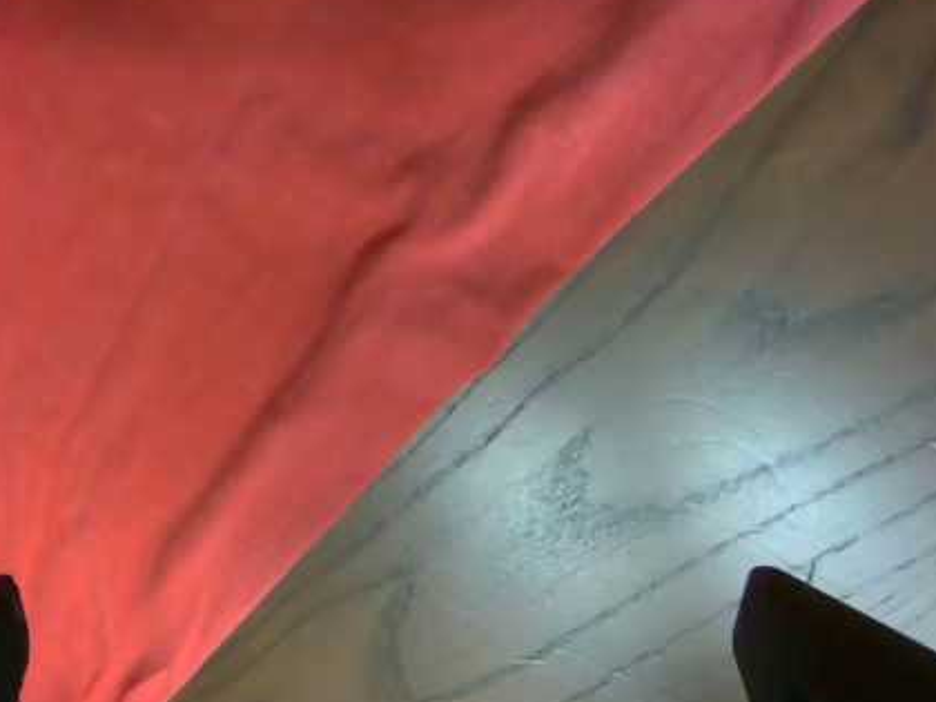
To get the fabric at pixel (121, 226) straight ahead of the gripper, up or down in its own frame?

up

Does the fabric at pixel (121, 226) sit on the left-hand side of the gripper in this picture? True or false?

True

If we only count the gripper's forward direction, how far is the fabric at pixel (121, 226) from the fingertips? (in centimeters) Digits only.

12.8

